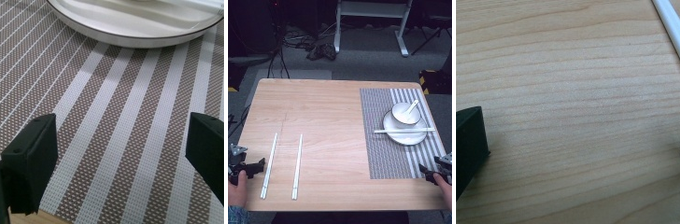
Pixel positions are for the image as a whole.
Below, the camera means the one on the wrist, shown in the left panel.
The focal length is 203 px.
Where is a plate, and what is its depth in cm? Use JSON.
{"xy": [132, 25], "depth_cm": 19.2}
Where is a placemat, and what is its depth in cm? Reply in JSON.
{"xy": [118, 107], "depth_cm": 14.9}
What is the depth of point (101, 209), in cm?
11.2
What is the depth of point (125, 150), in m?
0.131
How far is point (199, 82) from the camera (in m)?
0.168
